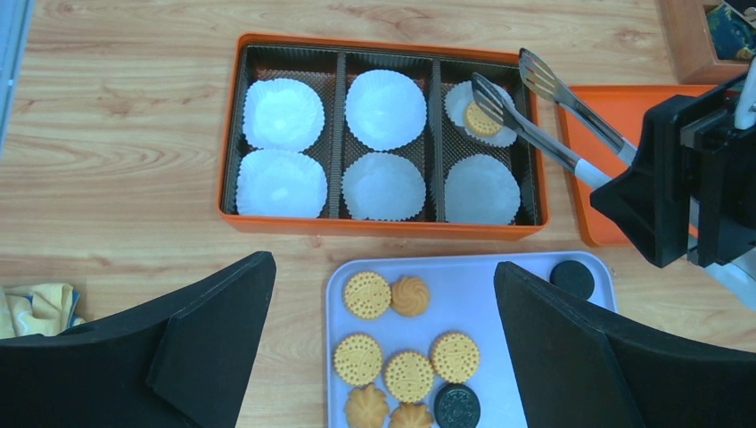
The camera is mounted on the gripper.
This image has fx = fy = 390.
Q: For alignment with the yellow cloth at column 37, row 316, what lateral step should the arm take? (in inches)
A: Approximately 11.9 in to the left.
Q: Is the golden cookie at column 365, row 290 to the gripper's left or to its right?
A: Left, as far as I can tell.
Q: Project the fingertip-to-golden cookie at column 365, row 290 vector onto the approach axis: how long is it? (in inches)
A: 4.3 in along the approach axis.
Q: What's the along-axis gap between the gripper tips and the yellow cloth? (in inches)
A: The yellow cloth: 2.3 in.
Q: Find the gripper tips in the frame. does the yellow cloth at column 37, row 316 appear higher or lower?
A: In the frame, the yellow cloth at column 37, row 316 appears lower than the gripper tips.
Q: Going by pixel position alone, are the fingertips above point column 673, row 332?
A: Yes.
